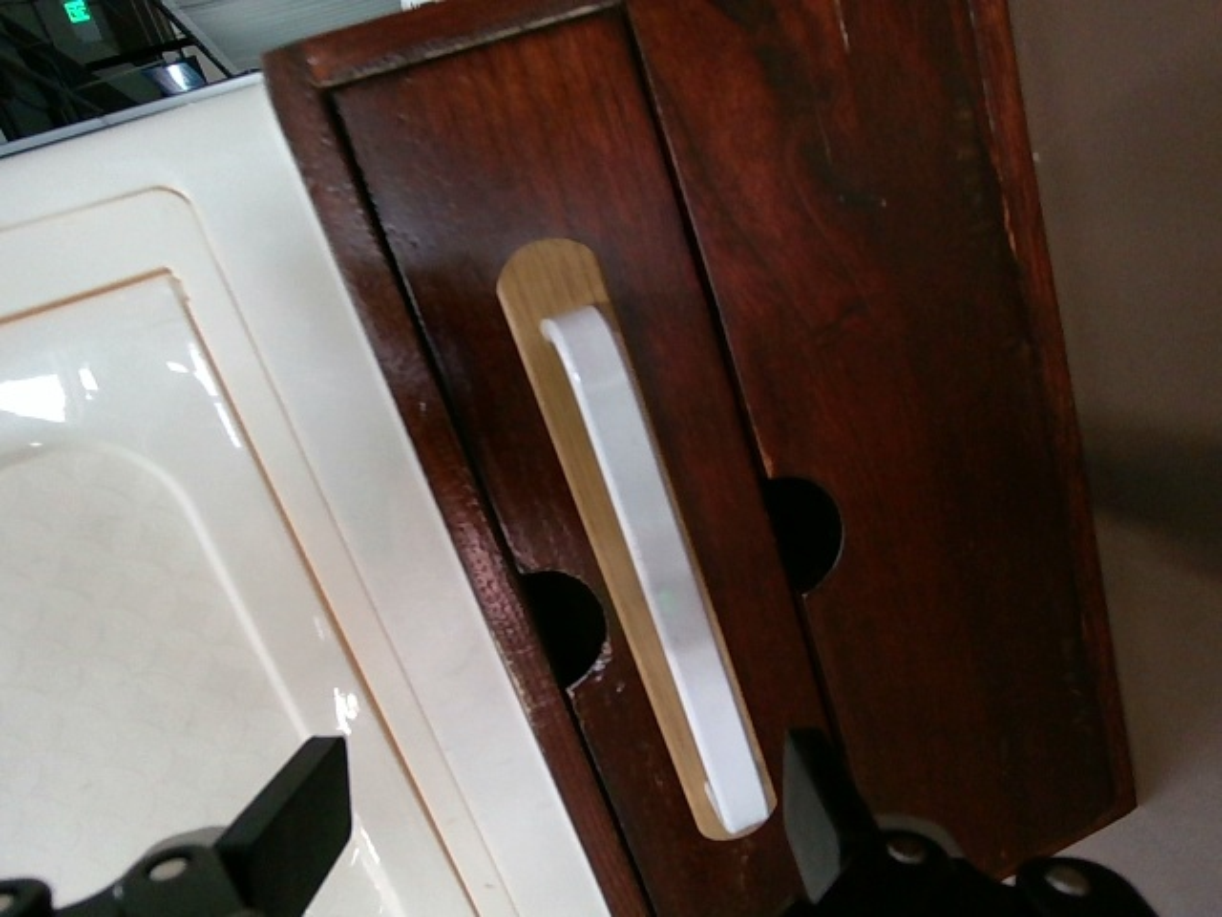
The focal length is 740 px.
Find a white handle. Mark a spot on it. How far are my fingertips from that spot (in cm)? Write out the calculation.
Where the fingertips would meet: at (562, 706), depth ≈ 16.3 cm
White handle: at (583, 339), depth ≈ 18.4 cm
Forward = object depth − fingertip depth = 18.4 − 16.3 = 2.1 cm
Right of the fingertips ≈ 0.4 cm
Down from the fingertips ≈ -8.5 cm
Distance = √(forward² + right² + down²) = √(2.1² + 0.4² + (-8.5)²) = 8.8 cm
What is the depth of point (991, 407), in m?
0.24
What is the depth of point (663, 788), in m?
0.25
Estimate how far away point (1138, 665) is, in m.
0.27
